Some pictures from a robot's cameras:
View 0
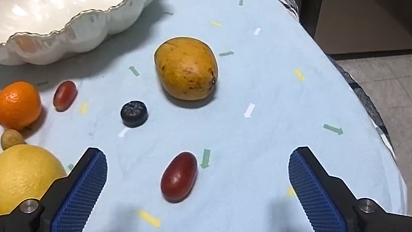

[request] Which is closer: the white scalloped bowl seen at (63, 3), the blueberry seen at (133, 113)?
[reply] The blueberry
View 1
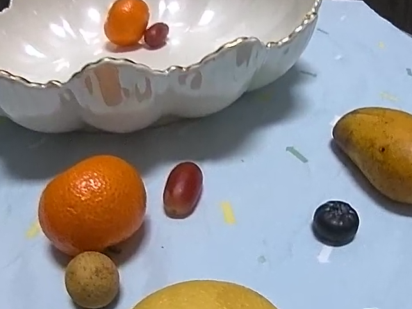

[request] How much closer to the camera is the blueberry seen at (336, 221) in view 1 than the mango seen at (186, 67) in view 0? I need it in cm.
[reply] 3 cm
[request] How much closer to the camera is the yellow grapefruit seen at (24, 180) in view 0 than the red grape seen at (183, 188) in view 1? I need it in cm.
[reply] 7 cm
